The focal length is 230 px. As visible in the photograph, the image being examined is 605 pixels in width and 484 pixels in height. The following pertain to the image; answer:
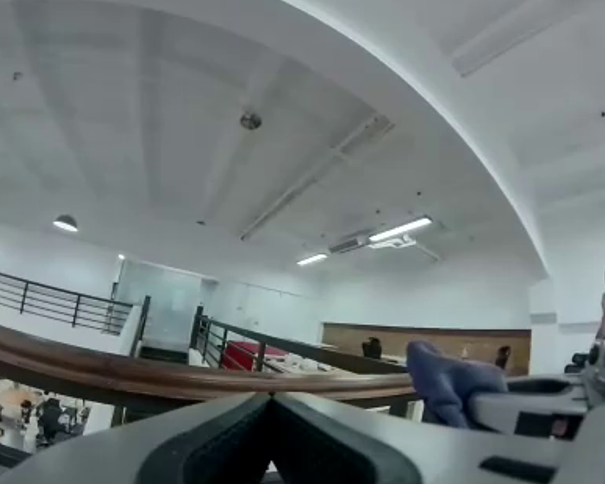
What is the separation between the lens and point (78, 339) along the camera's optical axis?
400.0cm

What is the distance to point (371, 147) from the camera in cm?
306.6

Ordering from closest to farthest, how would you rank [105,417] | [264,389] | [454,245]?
1. [264,389]
2. [105,417]
3. [454,245]

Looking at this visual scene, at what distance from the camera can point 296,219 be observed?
17.513ft

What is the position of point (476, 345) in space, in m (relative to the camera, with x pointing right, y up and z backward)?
(3.136, -1.713, -3.528)

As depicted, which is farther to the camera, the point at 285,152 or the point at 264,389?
the point at 285,152

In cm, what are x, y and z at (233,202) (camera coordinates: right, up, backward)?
(-153.8, 93.2, -524.3)

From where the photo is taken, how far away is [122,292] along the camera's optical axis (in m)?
6.03

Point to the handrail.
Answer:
[28, 355]

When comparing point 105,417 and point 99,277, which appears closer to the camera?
point 105,417

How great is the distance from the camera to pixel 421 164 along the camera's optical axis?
3160 mm

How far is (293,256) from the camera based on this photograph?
7568 millimetres

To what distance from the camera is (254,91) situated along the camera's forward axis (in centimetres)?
263.2

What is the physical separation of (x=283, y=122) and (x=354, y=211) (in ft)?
7.34

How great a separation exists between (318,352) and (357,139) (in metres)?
2.64

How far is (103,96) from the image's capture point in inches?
96.46

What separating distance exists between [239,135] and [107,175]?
3.49 meters

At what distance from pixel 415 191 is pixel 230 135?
2966 millimetres
